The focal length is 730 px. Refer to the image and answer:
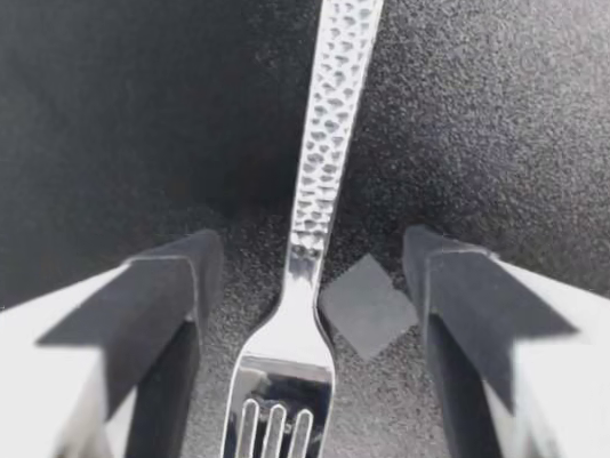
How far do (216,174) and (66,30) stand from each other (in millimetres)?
46

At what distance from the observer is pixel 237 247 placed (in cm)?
17.3

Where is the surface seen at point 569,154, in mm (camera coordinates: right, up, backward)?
(58, 16, -160)

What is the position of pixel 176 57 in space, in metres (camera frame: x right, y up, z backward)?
(-0.029, 0.038, -0.163)

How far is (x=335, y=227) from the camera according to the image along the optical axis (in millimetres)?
169

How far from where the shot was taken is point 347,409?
18.1 centimetres

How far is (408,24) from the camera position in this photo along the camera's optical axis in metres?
0.156

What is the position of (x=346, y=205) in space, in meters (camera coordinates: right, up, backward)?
(0.010, 0.006, -0.167)

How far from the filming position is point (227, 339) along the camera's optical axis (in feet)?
0.588

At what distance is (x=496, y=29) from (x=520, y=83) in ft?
0.042

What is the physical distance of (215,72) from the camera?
0.163m

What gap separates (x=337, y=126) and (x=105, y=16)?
0.188 feet

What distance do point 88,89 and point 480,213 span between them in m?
0.094

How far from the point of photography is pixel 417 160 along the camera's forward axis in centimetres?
16.3

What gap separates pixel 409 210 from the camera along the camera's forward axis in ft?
0.546

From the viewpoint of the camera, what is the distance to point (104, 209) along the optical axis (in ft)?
0.570

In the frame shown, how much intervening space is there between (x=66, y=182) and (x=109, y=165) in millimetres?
11

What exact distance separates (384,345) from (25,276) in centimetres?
8.9
